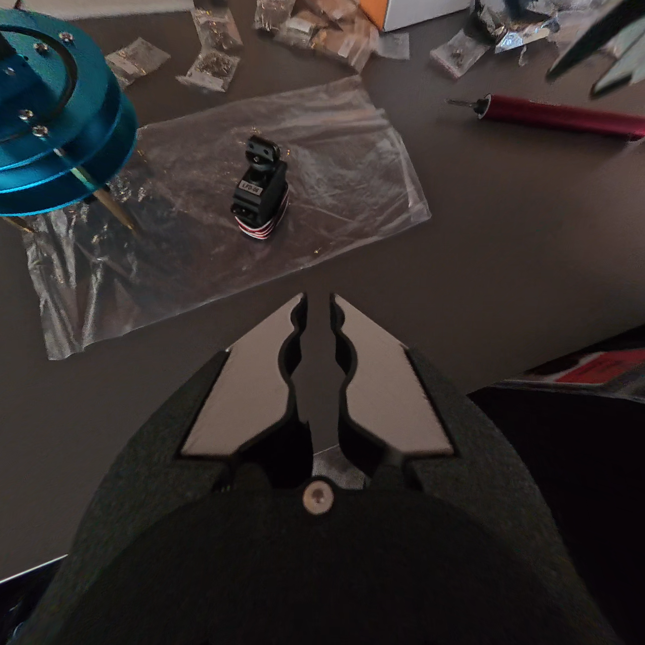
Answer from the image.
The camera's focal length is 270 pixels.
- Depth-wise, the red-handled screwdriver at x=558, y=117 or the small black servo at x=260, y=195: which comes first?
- The small black servo.
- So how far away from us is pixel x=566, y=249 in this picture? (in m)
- 0.231 metres.
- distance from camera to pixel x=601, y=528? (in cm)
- 13.5 centimetres.
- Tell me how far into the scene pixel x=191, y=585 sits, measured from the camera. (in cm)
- 4.1 centimetres.
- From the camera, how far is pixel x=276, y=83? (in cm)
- 26.2 centimetres.
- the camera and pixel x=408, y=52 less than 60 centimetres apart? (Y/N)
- Y.
